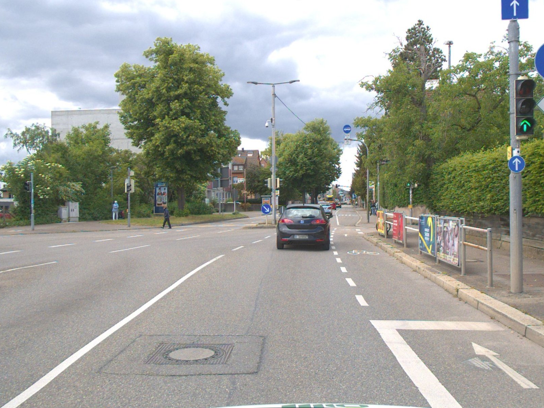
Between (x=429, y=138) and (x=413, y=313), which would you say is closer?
(x=413, y=313)

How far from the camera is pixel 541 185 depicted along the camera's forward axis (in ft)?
39.9

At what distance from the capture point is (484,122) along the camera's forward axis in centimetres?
2024

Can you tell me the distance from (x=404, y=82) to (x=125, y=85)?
1252 inches

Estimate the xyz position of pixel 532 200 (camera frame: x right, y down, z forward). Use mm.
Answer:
(6054, -83, 12527)

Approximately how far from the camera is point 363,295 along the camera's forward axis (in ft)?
29.6

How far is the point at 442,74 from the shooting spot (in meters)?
21.3

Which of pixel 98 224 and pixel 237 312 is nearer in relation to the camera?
pixel 237 312

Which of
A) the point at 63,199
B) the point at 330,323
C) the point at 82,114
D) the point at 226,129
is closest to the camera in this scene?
the point at 330,323

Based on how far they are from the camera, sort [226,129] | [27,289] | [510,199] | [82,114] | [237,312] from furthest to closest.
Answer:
1. [82,114]
2. [226,129]
3. [510,199]
4. [27,289]
5. [237,312]

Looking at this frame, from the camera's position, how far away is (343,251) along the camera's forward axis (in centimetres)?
1699

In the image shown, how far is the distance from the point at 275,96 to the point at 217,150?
11.3 meters

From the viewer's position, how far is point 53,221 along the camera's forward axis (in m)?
39.2

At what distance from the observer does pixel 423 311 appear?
7.76 metres

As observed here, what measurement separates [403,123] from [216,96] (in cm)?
2934

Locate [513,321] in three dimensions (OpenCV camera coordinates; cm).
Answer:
(313, 145, 698)

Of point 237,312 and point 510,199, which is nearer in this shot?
point 237,312

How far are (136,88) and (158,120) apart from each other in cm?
637

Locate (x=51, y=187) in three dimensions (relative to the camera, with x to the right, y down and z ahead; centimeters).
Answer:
(-1543, -110, 3914)

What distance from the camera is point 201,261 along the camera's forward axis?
14.0 metres

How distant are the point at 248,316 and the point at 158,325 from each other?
1251mm

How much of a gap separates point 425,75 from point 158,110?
27.9 metres

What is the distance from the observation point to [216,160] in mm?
53577
